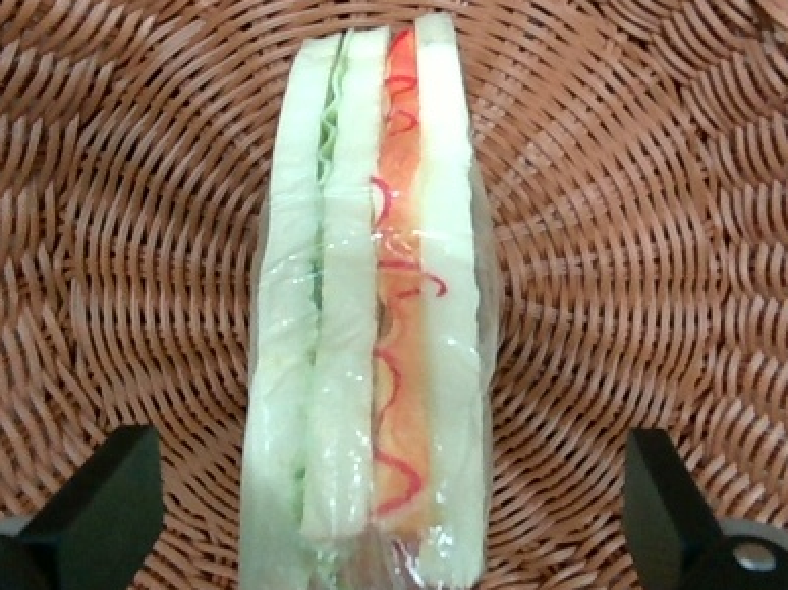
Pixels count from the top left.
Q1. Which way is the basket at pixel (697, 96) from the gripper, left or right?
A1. Right

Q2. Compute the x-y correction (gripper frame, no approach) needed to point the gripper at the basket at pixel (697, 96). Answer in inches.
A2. Right 3.4 inches, up 2.6 inches

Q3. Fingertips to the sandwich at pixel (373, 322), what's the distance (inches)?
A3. 1.0 inches

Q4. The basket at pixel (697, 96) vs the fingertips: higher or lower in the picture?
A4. Higher

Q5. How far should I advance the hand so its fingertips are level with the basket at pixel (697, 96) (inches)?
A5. 3.7 inches

